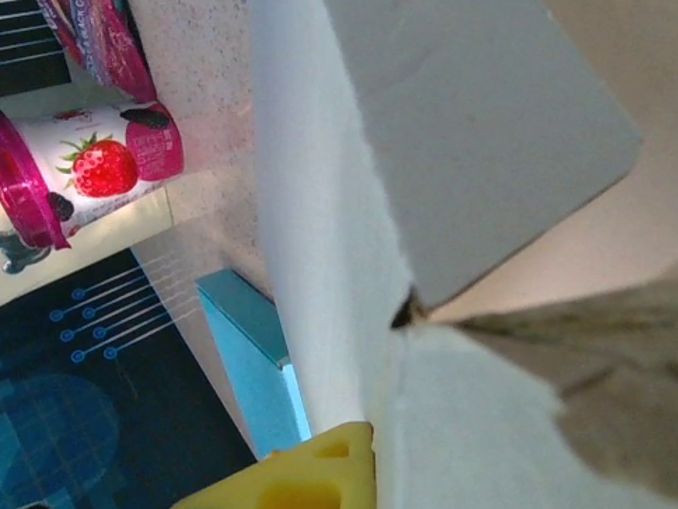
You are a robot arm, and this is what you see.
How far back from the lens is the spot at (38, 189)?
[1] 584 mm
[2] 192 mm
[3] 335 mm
3
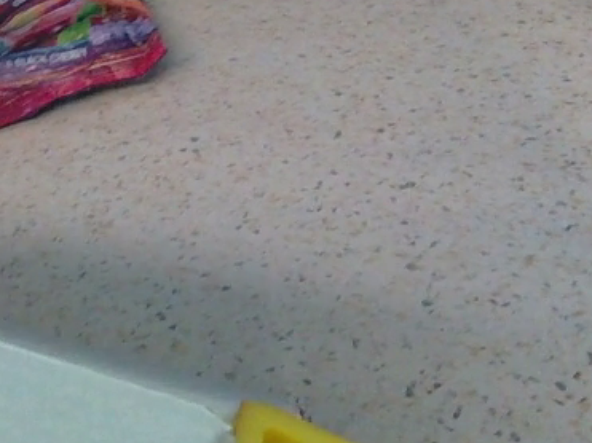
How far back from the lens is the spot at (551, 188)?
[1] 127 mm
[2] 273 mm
2
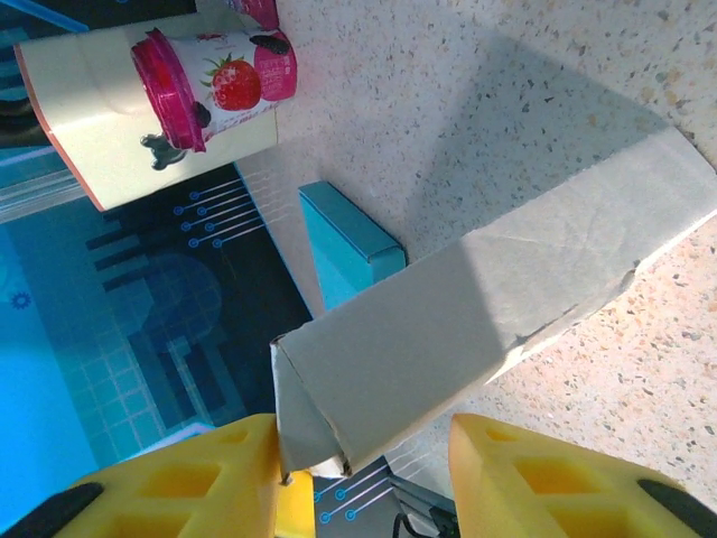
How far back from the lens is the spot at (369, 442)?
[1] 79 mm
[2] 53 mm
1
